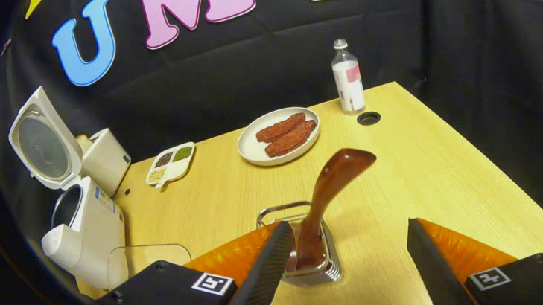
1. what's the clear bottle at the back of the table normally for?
holding liquid
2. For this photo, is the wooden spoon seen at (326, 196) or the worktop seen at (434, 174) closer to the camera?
The wooden spoon.
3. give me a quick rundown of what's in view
A light wood table stands in front of a black backdrop with colorful letters on it. On it are a white appliance with its lid open, a small sectioned dish, a plate with two reddish-brown pieces of food, a bottle, and a metal container with a brown utensil standing in it. Two gripper fingers with orange pads and black-and-white markers show at the bottom.
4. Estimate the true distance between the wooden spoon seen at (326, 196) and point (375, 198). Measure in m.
0.183 m.
